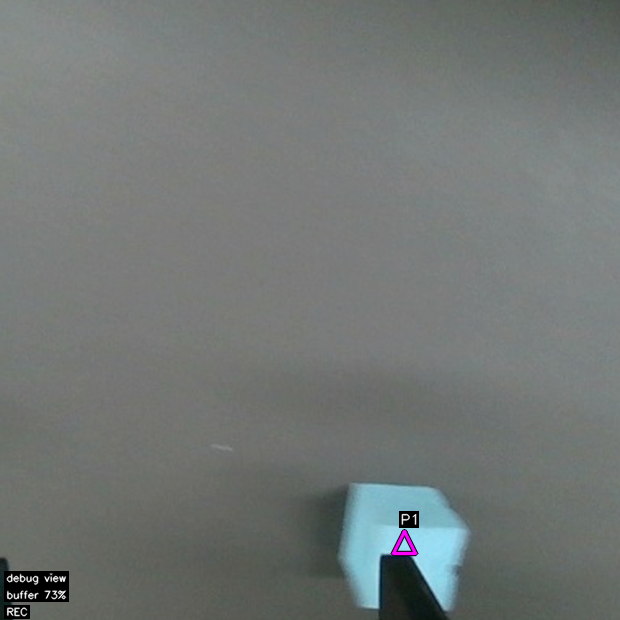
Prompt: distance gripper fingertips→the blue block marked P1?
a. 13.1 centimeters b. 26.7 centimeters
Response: b.

